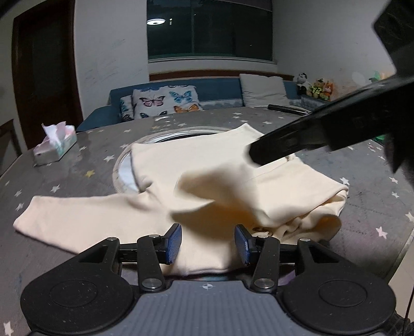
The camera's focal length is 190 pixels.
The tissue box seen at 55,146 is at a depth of 0.3m.
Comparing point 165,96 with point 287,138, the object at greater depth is point 165,96.
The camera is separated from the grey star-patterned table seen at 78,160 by 0.4m.
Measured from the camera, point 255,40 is 2.4m away.
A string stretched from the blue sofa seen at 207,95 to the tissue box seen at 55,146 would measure 1.7m.
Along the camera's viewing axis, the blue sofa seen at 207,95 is 1.9m out.
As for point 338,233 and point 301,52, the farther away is point 301,52.
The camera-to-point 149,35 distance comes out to 1.9m.
